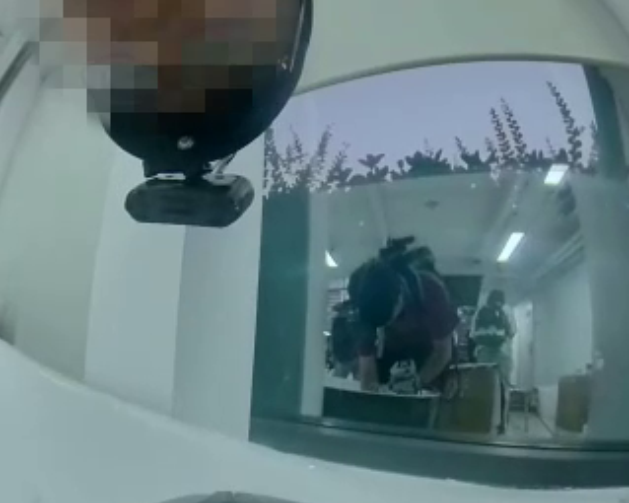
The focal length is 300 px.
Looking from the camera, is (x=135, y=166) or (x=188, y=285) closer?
(x=188, y=285)

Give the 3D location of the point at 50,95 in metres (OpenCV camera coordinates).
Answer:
(-1.450, -1.069, 1.356)

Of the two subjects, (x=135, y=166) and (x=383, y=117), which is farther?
(x=383, y=117)

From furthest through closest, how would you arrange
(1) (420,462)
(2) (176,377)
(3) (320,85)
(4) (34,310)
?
(4) (34,310)
(3) (320,85)
(1) (420,462)
(2) (176,377)

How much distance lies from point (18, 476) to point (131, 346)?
0.337m

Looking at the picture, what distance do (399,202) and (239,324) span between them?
1.414 ft

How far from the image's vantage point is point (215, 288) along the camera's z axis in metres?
0.406

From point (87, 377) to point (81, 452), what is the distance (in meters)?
0.131

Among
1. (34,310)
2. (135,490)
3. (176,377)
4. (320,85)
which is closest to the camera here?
(135,490)

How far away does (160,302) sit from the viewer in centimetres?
33.4

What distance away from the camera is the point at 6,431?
276 millimetres

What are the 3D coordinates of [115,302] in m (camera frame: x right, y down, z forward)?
(-0.281, 0.059, 0.361)

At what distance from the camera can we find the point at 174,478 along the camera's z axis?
0.196 meters

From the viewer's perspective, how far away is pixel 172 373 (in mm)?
295

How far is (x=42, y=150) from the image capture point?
43.19 inches

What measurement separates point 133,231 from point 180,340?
190mm

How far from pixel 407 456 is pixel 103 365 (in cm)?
50.7

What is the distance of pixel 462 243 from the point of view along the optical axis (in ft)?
2.049

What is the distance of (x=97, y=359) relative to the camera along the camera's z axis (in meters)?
0.338

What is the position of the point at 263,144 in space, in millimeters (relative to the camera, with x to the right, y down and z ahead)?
(-98, -222, 625)

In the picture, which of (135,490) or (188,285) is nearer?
(135,490)

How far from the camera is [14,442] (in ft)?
0.861

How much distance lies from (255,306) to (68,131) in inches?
48.11
